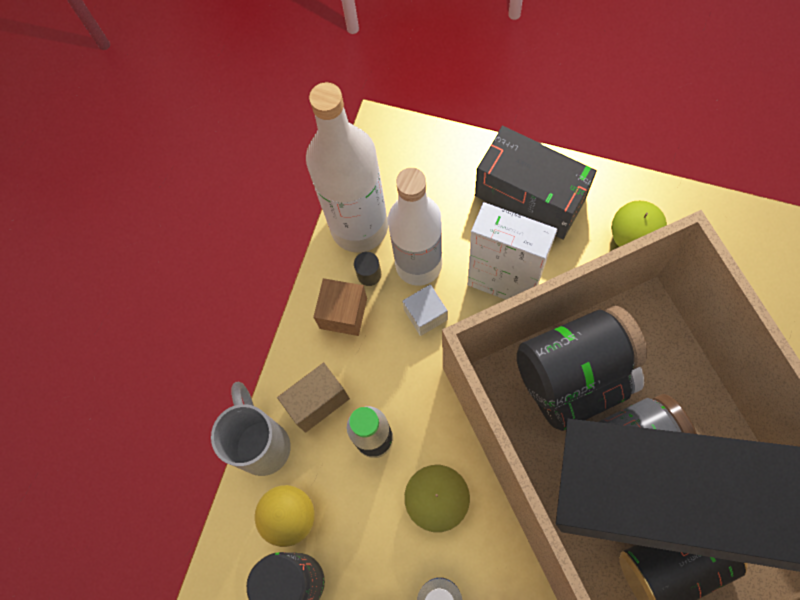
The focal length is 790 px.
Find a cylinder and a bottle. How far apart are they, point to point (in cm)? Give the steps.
Cylinder: pixel (367, 268), depth: about 96.4 cm
Bottle: pixel (345, 174), depth: about 82.4 cm
Difference in the image plane: about 9.4 cm
Depth difference = 96.4 - 82.4 = 14.0 cm
Distance = sqrt(difference in the image plane^2 + depth difference^2) = sqrt(9.4^2 + 14.0^2) = 16.9 cm
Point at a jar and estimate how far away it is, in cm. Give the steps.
Pixel: (581, 356)
Edges: (524, 382), (639, 329)
Size in pixels = sqrt((639 - 524)^2 + (382 - 329)^2) = 127 px
Actual size: about 12.7 cm
Distance = focal length * actual size / size in pixels = 790 * 12.7 / 127 = 79.0 cm
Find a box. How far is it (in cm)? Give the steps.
Pixel: (313, 397)
Edges: (290, 415), (337, 380)
Size in pixels = sqrt((337 - 290)^2 + (415 - 380)^2) = 59 px
Actual size: about 6.5 cm
Distance = focal length * actual size / size in pixels = 790 * 6.5 / 59 = 87.0 cm
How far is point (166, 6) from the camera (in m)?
1.911
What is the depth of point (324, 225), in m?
1.028
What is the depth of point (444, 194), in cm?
103.2
